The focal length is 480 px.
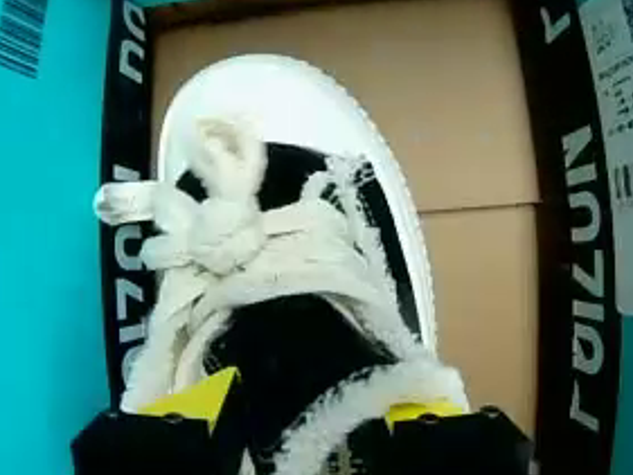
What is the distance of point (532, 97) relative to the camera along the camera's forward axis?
0.672ft

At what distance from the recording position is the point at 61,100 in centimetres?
14.9

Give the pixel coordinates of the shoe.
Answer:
(280,192)

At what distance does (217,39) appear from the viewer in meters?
0.226

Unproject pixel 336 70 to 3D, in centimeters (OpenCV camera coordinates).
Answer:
(1.0, -8.0, 21.8)

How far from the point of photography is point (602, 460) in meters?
0.153

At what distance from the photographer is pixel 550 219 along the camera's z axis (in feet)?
0.657

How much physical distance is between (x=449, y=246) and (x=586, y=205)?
0.065 meters

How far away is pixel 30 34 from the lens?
13.0 centimetres

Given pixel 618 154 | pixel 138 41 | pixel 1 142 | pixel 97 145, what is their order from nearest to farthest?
pixel 1 142
pixel 618 154
pixel 97 145
pixel 138 41

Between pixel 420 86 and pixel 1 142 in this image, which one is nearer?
pixel 1 142

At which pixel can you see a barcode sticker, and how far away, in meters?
(23,12), 0.125 meters

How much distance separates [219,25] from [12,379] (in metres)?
0.192

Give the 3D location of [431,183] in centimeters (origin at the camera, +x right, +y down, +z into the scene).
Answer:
(5.2, -2.4, 21.2)

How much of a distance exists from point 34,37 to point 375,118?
0.492 feet

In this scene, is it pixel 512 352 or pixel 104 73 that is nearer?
pixel 104 73

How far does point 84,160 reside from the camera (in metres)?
0.162

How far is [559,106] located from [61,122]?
203mm

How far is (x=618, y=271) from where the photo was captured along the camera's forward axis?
150 millimetres
